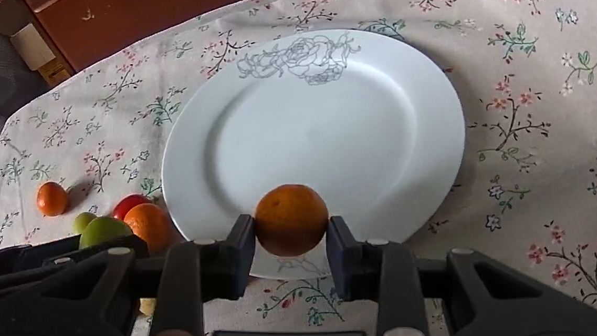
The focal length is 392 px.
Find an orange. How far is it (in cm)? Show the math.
Position in the image: (291, 218)
Endpoints: (285, 184), (297, 256)
Apparent size = sqrt((297 - 285)^2 + (256 - 184)^2) = 73 px
Actual size ≈ 2.7 cm
Depth = focal length * actual size / apparent size = 392 * 2.7 / 73 = 14.5 cm
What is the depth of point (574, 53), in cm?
20.9
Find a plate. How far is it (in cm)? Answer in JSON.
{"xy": [388, 116], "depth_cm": 25.7}
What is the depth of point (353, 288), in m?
0.095
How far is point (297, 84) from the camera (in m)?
0.303
